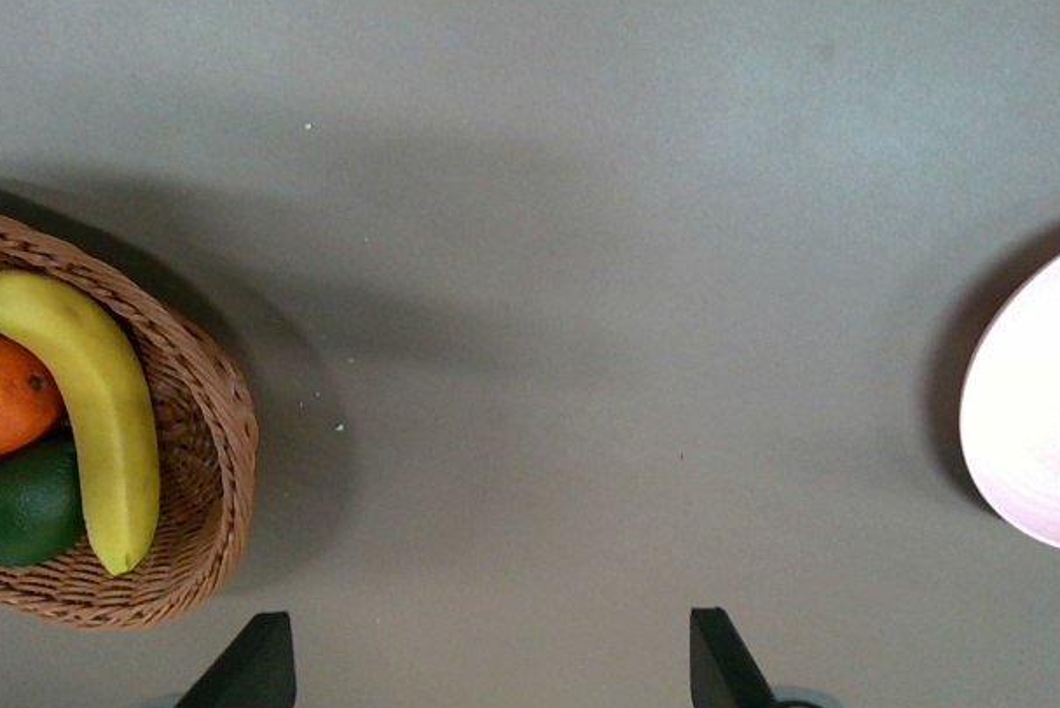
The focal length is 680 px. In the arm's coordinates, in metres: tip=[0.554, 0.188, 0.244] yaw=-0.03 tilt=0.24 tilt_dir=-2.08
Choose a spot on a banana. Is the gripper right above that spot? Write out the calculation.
Banana: pixel (37, 312)
Where the gripper would land: (561, 341)
Offset right in the image: about -0.264 m
Offset up in the image: about 0.031 m
Image right, in the arm's axes = (cos(yaw), sin(yaw)) = (cos(-0.03), sin(-0.03)) = (1.000, -0.030)
Image up, in the arm's axes = (-sin(yaw), cos(yaw)) = (0.030, 1.000)
Move = offset right * image right + offset up * image up = -0.264 * (1.000, -0.030) + 0.031 * (0.030, 1.000) = (-0.263, 0.039) m
Goal = tip + move = (0.554, 0.188) + (-0.263, 0.039) = (0.291, 0.227) m
Distance to move = sqrt((-0.263)^2 + 0.039^2) = 0.266 m
Lined up (within 0.02 m)? 0.266 >= 0.02, so no
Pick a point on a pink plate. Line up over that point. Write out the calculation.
Pink plate: pixel (1027, 387)
Where the gripper would land: (561, 341)
Offset right in the image: about 0.259 m
Offset up in the image: about -0.018 m
Image right, in the arm's axes = (cos(yaw), sin(yaw)) = (cos(-0.03), sin(-0.03)) = (1.000, -0.030)
Image up, in the arm's axes = (-sin(yaw), cos(yaw)) = (0.030, 1.000)
Move = offset right * image right + offset up * image up = 0.259 * (1.000, -0.030) + (-0.018) * (0.030, 1.000) = (0.258, -0.026) m
Goal = tip + move = (0.554, 0.188) + (0.258, -0.026) = (0.812, 0.162) m
Distance to move = sqrt(0.258^2 + (-0.026)^2) = 0.259 m
Lined up already (within 0.02 m)? 0.259 >= 0.02, so no
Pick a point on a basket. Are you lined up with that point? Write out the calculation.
Basket: pixel (201, 392)
Where the gripper would land: (561, 341)
Offset right in the image: about -0.183 m
Offset up in the image: about -0.010 m
Image right, in the arm's axes = (cos(yaw), sin(yaw)) = (cos(-0.03), sin(-0.03)) = (1.000, -0.030)
Image up, in the arm's axes = (-sin(yaw), cos(yaw)) = (0.030, 1.000)
Move = offset right * image right + offset up * image up = -0.183 * (1.000, -0.030) + (-0.010) * (0.030, 1.000) = (-0.183, -0.005) m
Goal = tip + move = (0.554, 0.188) + (-0.183, -0.005) = (0.371, 0.183) m
Distance to move = sqrt((-0.183)^2 + (-0.005)^2) = 0.183 m
Lined up (within 0.02 m)? 0.183 >= 0.02, so no
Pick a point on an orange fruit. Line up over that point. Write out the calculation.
Orange fruit: pixel (18, 404)
Where the gripper would land: (561, 341)
Offset right in the image: about -0.299 m
Offset up in the image: about -0.025 m
Image right, in the arm's axes = (cos(yaw), sin(yaw)) = (cos(-0.03), sin(-0.03)) = (1.000, -0.030)
Image up, in the arm's axes = (-sin(yaw), cos(yaw)) = (0.030, 1.000)
Move = offset right * image right + offset up * image up = -0.299 * (1.000, -0.030) + (-0.025) * (0.030, 1.000) = (-0.300, -0.016) m
Goal = tip + move = (0.554, 0.188) + (-0.300, -0.016) = (0.254, 0.172) m
Distance to move = sqrt((-0.300)^2 + (-0.016)^2) = 0.300 m
Lined up already (within 0.02 m)? 0.300 >= 0.02, so no
